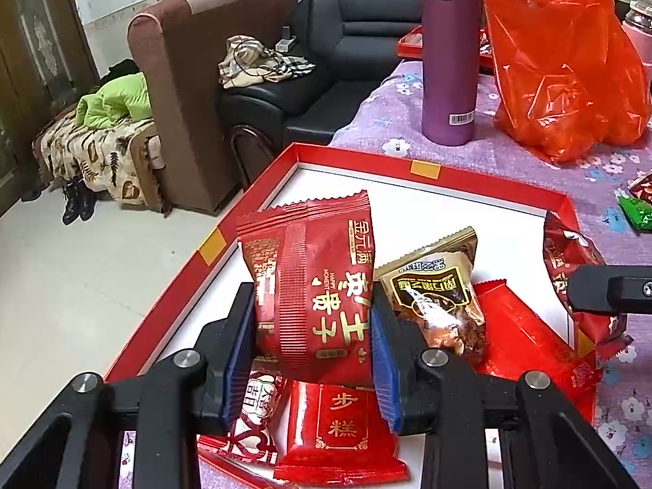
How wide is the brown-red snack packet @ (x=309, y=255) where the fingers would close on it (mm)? 36 millimetres or so.
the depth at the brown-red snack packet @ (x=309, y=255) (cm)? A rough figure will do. About 11 centimetres from the camera.
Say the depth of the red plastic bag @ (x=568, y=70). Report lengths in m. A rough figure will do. 0.29 metres.
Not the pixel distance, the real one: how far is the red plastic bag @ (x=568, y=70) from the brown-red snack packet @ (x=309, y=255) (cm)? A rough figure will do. Estimated: 37 centimetres.
